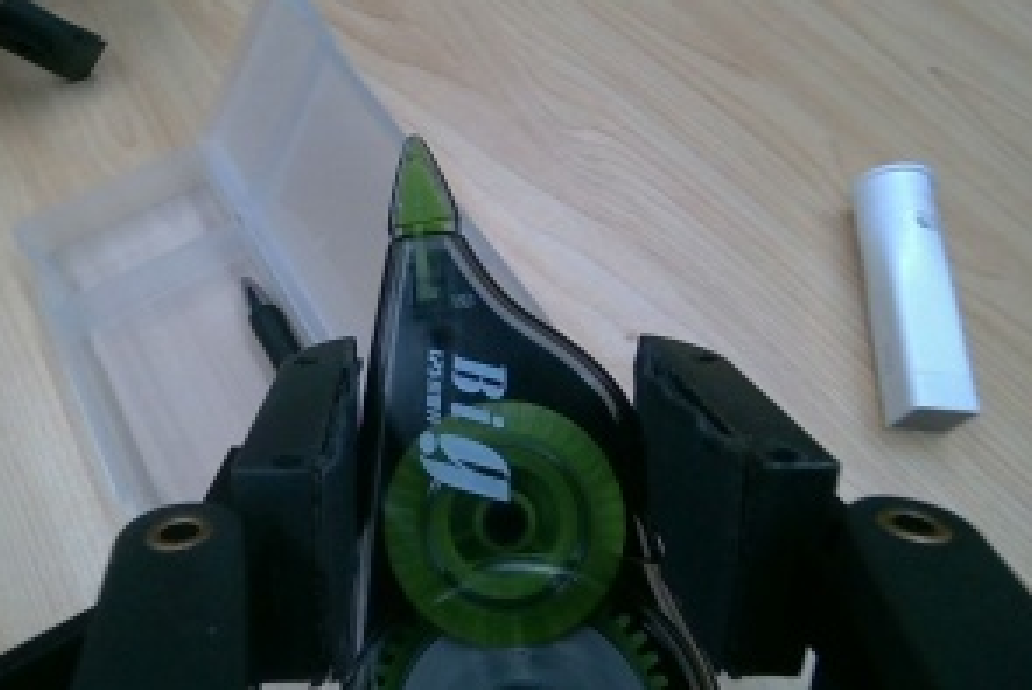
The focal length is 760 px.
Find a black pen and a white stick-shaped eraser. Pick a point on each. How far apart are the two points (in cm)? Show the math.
Black pen: pixel (267, 316), depth ≈ 25.7 cm
White stick-shaped eraser: pixel (925, 380), depth ≈ 22.3 cm
Gap in the image plane ≈ 20.2 cm
Depth gap = 25.7 − 22.3 = 3.4 cm
Total distance = √(gap in the image plane² + depth gap²) = √(20.2² + 3.4²) = 20.5 cm
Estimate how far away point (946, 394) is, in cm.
22.1
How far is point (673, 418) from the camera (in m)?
0.084
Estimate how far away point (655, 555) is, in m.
0.088
